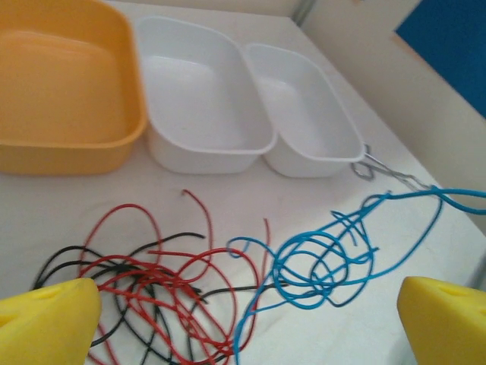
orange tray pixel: (68, 152)
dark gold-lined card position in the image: No dark gold-lined card in view.
